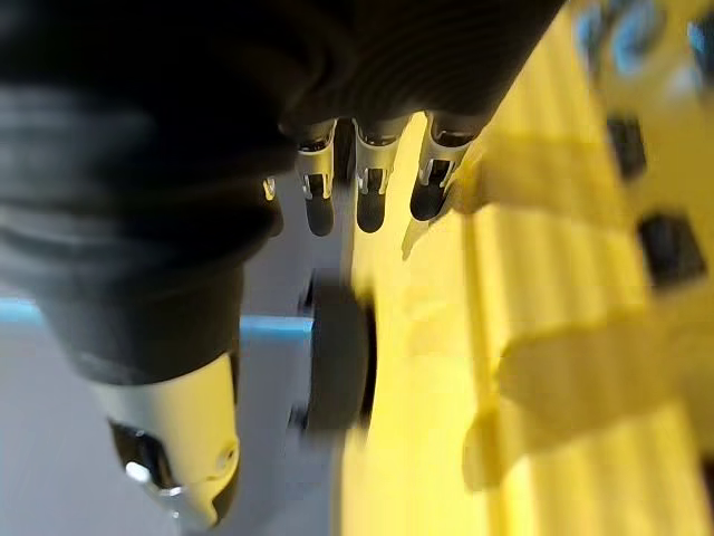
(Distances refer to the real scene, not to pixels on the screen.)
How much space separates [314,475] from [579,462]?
26.06 inches

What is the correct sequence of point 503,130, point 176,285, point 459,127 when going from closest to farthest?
point 176,285 → point 459,127 → point 503,130

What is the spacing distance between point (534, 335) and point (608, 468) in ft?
0.24

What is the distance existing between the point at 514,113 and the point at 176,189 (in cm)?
16.5

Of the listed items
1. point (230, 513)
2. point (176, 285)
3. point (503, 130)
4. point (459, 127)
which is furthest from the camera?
point (230, 513)

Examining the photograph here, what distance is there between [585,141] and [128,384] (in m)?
0.20

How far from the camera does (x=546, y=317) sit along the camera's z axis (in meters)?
0.10

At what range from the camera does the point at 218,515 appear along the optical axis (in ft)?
0.43

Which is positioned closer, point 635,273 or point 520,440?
point 635,273

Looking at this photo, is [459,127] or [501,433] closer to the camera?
[459,127]

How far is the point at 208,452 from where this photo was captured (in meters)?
0.10

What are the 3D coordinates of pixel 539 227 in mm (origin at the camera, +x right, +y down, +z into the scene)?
(59, -17, 104)

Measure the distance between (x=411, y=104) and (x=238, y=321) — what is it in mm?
63

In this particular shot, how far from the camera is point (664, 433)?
172 millimetres

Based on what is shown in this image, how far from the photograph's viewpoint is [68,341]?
65mm

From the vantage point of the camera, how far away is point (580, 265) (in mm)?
103

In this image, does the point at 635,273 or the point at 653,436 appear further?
the point at 653,436

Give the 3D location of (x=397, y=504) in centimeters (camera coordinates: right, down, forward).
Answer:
(3.1, 13.6, 20.6)

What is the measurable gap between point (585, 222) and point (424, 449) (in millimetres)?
138

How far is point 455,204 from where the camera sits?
0.407ft

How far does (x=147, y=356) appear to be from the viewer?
0.228ft

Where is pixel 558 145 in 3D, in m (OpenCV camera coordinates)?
(0.098, -0.063, 0.156)

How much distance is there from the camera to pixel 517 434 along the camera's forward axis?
0.16m
